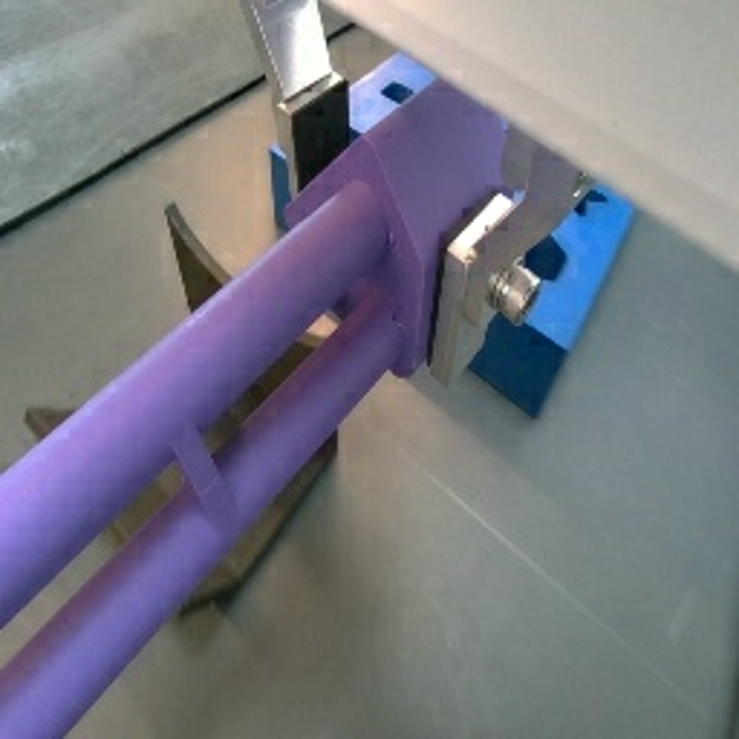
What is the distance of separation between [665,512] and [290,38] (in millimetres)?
267

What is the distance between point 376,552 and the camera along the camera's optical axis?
0.777 feet

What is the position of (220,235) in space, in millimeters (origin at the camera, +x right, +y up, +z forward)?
(-110, 79, 354)

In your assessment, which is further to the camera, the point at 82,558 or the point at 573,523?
the point at 573,523

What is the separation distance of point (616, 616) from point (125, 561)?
0.754 ft

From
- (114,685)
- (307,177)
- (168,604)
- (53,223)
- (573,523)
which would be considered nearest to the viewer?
(168,604)

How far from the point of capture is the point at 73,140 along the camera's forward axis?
368mm

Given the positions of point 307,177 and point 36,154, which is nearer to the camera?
point 307,177

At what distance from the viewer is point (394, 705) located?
0.203 meters

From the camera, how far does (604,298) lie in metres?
0.340

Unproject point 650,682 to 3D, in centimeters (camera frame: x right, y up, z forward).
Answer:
(13.8, -11.2, 21.2)

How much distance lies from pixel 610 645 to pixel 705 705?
42mm

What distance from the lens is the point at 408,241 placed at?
0.113 meters

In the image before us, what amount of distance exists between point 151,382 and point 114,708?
0.546ft

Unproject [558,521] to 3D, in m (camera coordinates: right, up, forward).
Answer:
(0.110, -0.063, 0.250)

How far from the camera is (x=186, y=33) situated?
1.405ft

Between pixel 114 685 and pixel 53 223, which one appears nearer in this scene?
pixel 114 685

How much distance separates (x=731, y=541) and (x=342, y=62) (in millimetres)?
481

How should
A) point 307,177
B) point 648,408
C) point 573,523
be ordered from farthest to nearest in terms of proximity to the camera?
point 648,408 → point 573,523 → point 307,177

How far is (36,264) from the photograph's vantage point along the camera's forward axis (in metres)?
0.329

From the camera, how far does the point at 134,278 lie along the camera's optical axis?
1.070ft

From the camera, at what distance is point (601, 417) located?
0.286m

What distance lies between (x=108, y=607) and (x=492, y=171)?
12.6cm
